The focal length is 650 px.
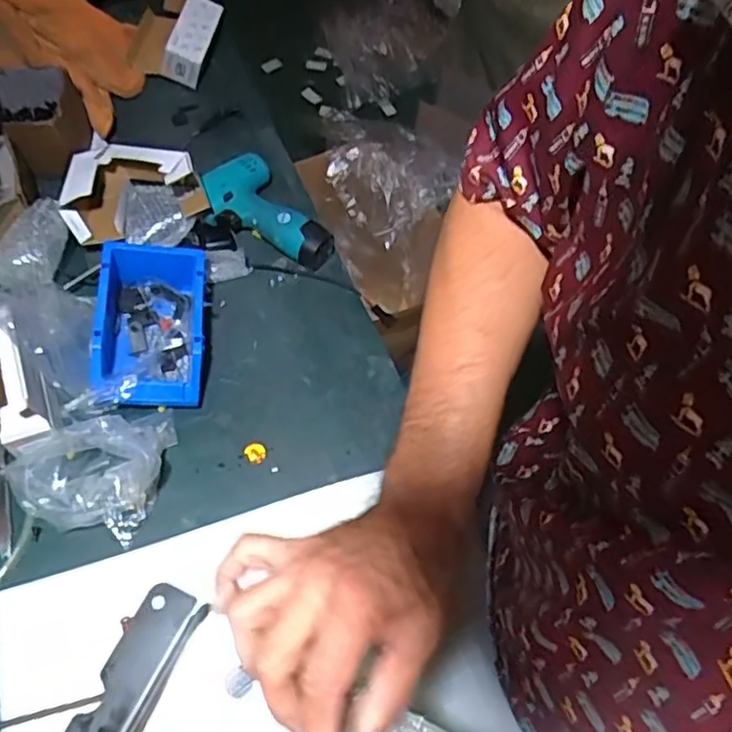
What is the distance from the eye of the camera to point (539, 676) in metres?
0.372

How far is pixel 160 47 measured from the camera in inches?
39.48

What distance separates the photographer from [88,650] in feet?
2.056

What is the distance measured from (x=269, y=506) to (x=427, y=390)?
12.98 inches

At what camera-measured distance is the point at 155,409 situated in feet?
2.457

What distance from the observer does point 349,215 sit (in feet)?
4.974

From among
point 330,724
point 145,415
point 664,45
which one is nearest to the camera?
point 664,45

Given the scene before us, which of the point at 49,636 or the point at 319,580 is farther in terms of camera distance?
the point at 49,636

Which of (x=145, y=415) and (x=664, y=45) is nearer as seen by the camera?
(x=664, y=45)

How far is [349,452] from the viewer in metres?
0.743

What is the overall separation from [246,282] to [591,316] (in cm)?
62.2

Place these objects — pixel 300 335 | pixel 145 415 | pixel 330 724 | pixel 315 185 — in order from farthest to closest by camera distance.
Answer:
pixel 315 185, pixel 300 335, pixel 145 415, pixel 330 724

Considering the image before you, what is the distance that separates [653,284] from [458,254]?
0.190m

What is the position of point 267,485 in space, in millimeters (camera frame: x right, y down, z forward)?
(-108, 131, 715)

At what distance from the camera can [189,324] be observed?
797 mm

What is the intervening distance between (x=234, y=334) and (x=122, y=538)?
0.899 ft

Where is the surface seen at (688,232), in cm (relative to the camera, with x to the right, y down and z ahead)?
(10.6, -4.4, 21.5)

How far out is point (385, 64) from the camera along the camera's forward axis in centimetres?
203.5

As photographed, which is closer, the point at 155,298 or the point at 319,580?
the point at 319,580

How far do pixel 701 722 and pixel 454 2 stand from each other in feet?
7.967

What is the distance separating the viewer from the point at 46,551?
26.57 inches

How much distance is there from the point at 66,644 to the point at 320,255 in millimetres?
519

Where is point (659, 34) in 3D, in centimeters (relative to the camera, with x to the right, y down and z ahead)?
(11.5, -13.0, 25.6)
